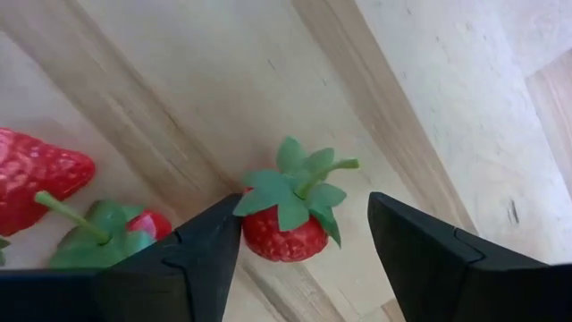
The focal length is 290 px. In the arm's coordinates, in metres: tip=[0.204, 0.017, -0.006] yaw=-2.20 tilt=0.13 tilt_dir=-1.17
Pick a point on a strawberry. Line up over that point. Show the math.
Strawberry: pixel (286, 224)
Going straight down, the gripper lands at: (312, 210)
Offset right in the image ≈ -0.010 m
Offset up in the image ≈ -0.001 m
Image right, in the arm's axes = (cos(yaw), sin(yaw)) = (cos(-2.20), sin(-2.20)) = (-0.589, -0.808)
Image up, in the arm's axes = (-sin(yaw), cos(yaw)) = (0.808, -0.589)
Move = offset right * image right + offset up * image up = -0.010 * (-0.589, -0.808) + (-0.001) * (0.808, -0.589) = (0.005, 0.009) m
Goal = tip + move = (0.204, 0.017) + (0.005, 0.009) = (0.209, 0.026) m
Distance to move = sqrt(0.005^2 + 0.009^2) = 0.010 m
Lined up to begin with (within 0.02 m)? 0.010 < 0.02, so yes
